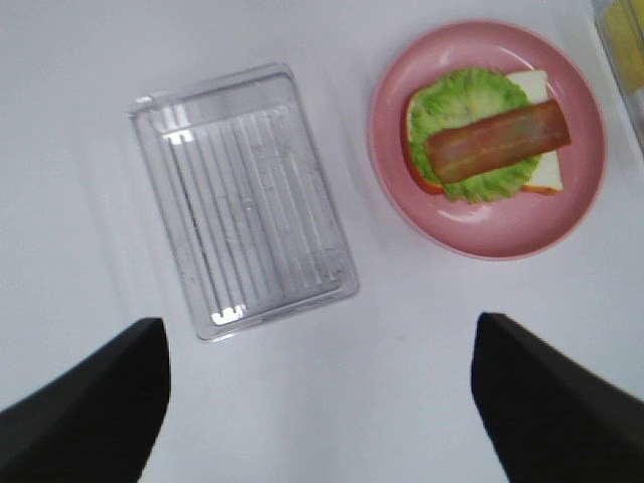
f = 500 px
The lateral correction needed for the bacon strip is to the right.
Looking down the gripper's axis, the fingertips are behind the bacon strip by 12.6 in.
